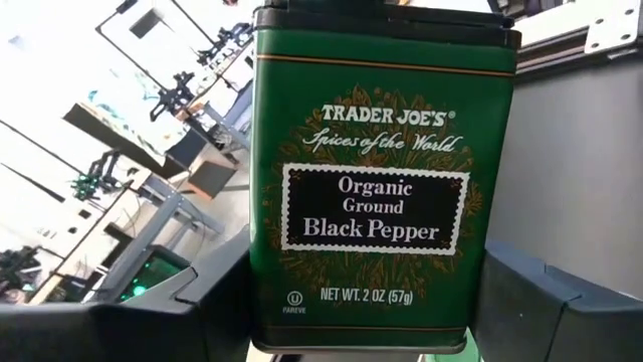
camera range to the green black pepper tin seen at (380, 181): 0.07 m.
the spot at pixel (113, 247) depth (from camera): 2.69 m.
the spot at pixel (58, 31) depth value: 2.76 m.
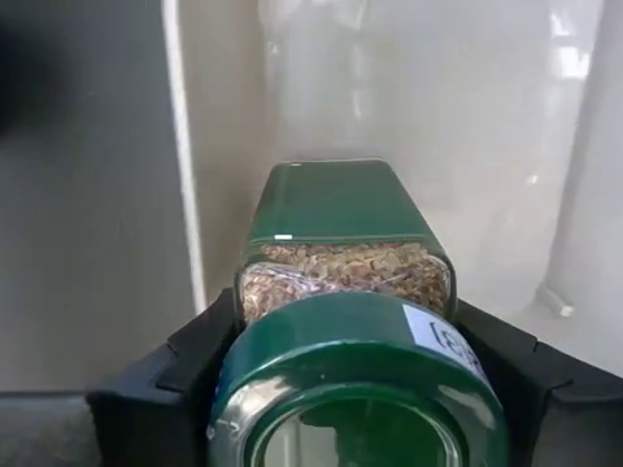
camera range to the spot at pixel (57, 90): 0.17 m.
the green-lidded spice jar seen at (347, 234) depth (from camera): 0.09 m.
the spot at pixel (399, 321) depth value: 0.06 m.
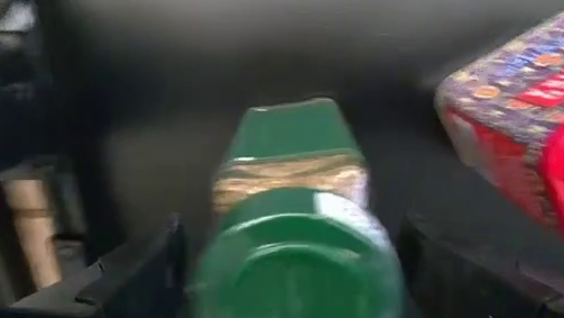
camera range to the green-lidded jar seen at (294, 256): 0.08 m.
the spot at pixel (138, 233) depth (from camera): 0.21 m.
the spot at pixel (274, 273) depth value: 0.08 m.
